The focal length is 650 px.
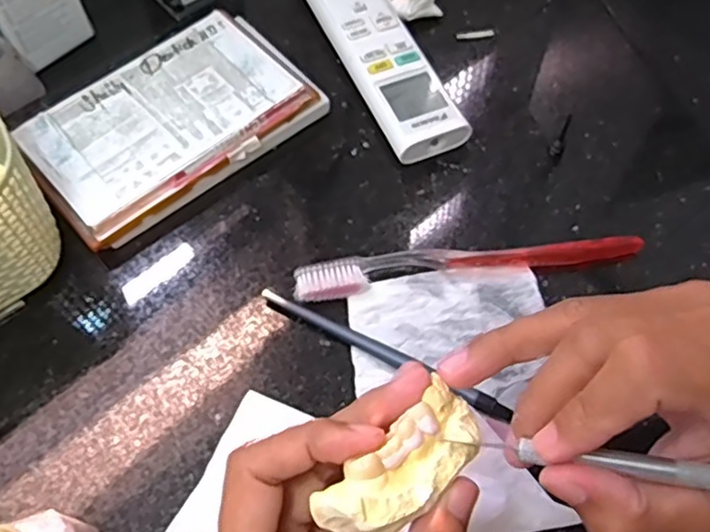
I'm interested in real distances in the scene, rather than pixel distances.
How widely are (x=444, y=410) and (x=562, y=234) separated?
0.605ft

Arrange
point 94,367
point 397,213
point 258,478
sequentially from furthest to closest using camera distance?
point 397,213
point 94,367
point 258,478

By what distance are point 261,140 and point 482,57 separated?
16.1 centimetres

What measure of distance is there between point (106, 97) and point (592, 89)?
11.76 inches

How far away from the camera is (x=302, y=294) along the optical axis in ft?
1.108

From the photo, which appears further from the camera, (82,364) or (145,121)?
(145,121)

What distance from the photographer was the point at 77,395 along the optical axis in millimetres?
324

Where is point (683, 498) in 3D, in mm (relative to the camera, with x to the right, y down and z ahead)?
(104, 73, 199)

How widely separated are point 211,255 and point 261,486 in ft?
0.607

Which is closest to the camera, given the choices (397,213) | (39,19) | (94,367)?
(94,367)

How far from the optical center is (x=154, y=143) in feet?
1.214

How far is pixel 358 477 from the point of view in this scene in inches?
7.76

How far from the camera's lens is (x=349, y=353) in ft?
1.089

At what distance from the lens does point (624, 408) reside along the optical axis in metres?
0.179

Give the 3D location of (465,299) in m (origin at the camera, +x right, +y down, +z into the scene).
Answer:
(0.059, 0.018, 0.344)

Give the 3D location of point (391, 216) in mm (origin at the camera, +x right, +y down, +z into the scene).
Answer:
(21, -28, 372)

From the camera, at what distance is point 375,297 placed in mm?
344

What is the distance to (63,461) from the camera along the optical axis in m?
0.307

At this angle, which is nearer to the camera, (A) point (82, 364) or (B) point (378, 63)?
(A) point (82, 364)

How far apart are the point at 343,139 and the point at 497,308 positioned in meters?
0.142

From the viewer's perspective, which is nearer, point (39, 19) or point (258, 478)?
point (258, 478)

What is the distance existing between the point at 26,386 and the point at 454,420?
8.77 inches

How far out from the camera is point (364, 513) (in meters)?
0.190
